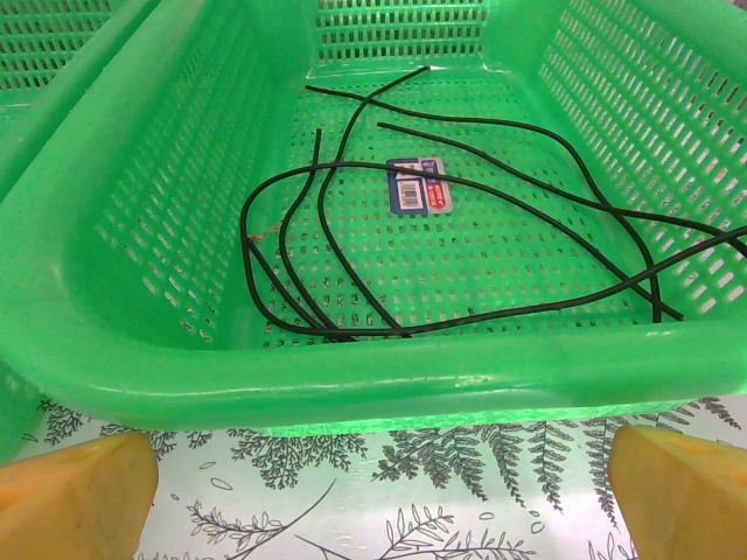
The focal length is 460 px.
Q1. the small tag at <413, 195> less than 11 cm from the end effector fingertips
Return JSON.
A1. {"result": false}

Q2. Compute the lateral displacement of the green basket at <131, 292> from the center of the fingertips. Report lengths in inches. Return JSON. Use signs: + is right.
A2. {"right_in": -3.0}

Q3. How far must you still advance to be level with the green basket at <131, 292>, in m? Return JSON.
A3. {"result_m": 0.058}

